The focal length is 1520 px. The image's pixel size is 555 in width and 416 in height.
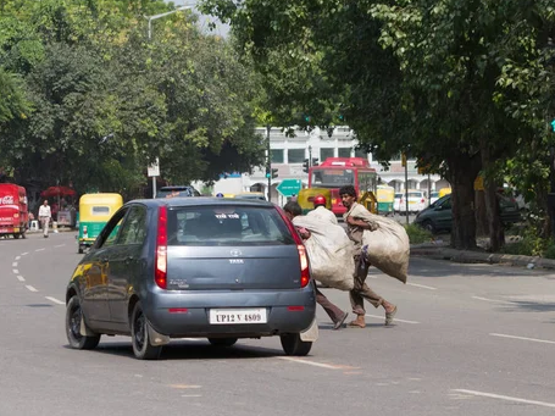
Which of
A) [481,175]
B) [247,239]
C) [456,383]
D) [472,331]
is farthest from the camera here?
[481,175]

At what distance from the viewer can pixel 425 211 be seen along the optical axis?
2370 inches

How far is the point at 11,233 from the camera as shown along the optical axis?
73.2 m

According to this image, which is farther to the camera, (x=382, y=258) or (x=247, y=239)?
(x=382, y=258)

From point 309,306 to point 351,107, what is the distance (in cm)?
2681

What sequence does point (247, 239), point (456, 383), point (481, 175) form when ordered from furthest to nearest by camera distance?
point (481, 175) → point (247, 239) → point (456, 383)

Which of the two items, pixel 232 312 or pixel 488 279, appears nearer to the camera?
pixel 232 312

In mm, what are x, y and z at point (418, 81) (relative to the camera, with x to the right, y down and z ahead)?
(3162, -2836, 33958)

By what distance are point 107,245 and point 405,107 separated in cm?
2203

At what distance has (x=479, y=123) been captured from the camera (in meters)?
35.7

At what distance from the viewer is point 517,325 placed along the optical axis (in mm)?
18966

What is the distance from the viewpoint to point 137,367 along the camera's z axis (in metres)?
13.4

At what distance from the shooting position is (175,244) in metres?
13.9

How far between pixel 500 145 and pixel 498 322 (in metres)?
19.9

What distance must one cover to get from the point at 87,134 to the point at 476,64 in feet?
158

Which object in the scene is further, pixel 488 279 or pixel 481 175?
pixel 481 175

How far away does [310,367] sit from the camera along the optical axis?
1325 centimetres

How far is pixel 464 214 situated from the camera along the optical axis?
1651 inches

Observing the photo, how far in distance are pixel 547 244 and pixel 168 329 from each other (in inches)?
940

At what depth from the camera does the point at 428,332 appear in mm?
17679

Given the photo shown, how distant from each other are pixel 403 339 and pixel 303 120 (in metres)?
43.2

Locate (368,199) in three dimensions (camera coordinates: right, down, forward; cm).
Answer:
(315, -29, 5229)

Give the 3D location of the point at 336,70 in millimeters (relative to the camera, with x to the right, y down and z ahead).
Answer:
(1502, -3537, 39028)
